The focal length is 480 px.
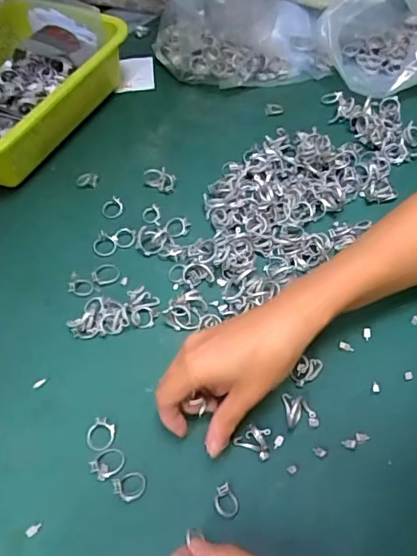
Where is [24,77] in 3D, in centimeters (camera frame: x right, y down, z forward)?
(-23.5, -25.9, 66.3)

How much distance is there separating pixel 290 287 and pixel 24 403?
0.24 m

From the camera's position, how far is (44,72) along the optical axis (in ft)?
2.18

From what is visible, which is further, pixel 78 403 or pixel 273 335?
pixel 78 403

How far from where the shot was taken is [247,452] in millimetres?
354

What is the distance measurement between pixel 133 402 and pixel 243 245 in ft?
0.56

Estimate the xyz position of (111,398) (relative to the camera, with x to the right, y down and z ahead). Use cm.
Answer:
(-7.8, 10.0, 40.3)

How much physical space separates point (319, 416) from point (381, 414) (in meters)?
0.05

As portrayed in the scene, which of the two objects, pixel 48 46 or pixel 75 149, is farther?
pixel 48 46

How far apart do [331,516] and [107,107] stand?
0.54m

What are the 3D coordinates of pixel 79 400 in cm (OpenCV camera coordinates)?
(-10.4, 10.1, 40.5)

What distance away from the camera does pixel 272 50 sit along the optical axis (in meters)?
0.63

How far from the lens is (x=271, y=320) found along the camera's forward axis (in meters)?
0.31

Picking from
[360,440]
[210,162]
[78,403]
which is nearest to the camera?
[360,440]

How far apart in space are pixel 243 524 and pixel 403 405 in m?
0.15

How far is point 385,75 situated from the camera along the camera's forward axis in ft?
1.95

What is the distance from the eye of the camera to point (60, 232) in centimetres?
51.9

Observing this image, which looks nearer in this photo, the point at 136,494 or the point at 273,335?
the point at 273,335

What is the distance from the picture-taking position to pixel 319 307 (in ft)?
1.03

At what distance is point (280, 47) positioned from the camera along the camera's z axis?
0.63 meters

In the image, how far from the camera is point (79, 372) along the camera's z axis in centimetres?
42.2

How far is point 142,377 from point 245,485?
0.409 ft

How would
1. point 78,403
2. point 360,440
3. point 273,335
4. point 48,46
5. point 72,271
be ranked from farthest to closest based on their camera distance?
1. point 48,46
2. point 72,271
3. point 78,403
4. point 360,440
5. point 273,335
